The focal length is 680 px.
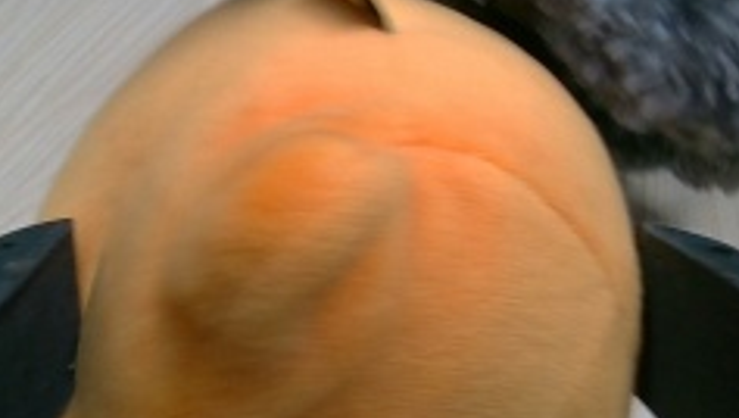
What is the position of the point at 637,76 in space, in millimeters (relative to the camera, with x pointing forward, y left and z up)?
(124, -46, 23)

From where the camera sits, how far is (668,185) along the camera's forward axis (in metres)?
0.255

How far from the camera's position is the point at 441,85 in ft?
0.271

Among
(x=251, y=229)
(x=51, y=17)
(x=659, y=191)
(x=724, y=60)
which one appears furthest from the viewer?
(x=51, y=17)

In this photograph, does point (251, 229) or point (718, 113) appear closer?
point (251, 229)

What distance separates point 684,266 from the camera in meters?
0.089

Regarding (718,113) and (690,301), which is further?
(718,113)

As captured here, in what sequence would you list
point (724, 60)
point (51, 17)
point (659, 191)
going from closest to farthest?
1. point (724, 60)
2. point (659, 191)
3. point (51, 17)

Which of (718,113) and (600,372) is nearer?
(600,372)

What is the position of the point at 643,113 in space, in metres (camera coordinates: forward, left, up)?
(0.128, -0.049, 0.017)

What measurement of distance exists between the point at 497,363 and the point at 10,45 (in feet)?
1.025

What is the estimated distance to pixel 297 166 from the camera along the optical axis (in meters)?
0.071

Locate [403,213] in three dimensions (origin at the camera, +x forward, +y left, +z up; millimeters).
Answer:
(74, -3, -1)

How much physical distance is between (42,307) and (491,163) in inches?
2.13

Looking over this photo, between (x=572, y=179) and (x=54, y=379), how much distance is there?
6.7 cm

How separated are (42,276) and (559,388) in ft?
0.199

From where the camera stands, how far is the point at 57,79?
28.8cm

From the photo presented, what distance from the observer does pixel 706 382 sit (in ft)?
0.277

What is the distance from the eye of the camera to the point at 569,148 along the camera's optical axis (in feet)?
0.287

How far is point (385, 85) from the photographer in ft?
0.266

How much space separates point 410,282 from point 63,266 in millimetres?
43

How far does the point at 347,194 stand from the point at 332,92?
0.015 meters

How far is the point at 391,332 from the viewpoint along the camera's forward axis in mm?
74
